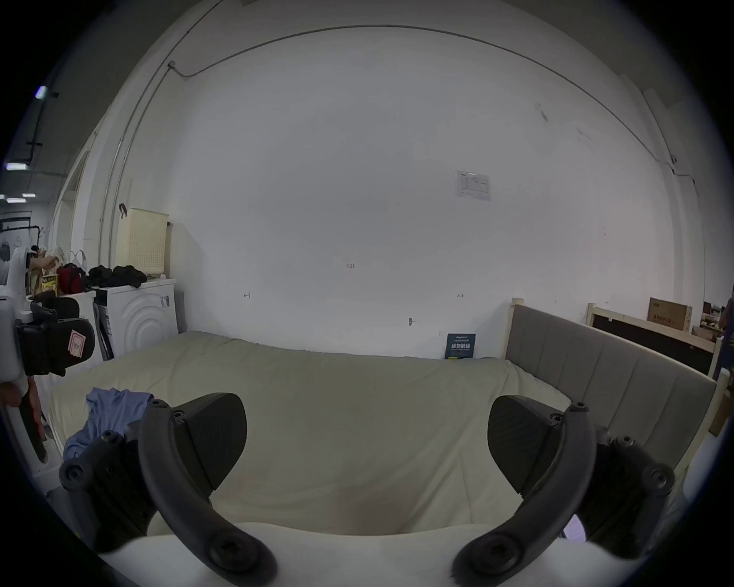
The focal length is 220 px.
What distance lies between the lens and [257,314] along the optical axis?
1.223 meters

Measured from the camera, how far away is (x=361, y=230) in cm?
113.6

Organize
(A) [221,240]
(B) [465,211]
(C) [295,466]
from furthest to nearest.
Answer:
(A) [221,240] → (B) [465,211] → (C) [295,466]

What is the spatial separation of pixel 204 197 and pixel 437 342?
6.014ft

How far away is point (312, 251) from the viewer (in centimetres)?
116.4

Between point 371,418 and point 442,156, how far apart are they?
4.406 feet

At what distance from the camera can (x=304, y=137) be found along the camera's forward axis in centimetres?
108.7

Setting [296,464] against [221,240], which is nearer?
[296,464]

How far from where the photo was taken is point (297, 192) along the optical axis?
1132mm

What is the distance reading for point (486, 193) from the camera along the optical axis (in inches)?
41.65

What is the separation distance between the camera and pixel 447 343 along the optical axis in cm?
117.1

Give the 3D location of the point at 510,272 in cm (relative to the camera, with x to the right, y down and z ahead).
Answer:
(84.6, -12.5, 109.5)

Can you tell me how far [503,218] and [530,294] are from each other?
49.1 centimetres

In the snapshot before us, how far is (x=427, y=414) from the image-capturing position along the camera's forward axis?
2.027 feet

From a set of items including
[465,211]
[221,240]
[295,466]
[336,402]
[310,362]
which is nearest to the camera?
[295,466]

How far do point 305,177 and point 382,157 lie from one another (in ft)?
1.517

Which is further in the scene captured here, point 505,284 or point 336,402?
point 505,284

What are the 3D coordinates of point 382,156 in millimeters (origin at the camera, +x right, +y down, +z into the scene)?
(86, -781, 1081)

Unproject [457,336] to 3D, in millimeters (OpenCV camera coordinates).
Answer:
(520, 244, 1162)

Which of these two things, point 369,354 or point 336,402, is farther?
point 369,354

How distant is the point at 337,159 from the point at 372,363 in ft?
3.735

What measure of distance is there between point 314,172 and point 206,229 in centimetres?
84.7

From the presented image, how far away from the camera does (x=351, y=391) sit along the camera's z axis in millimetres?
754
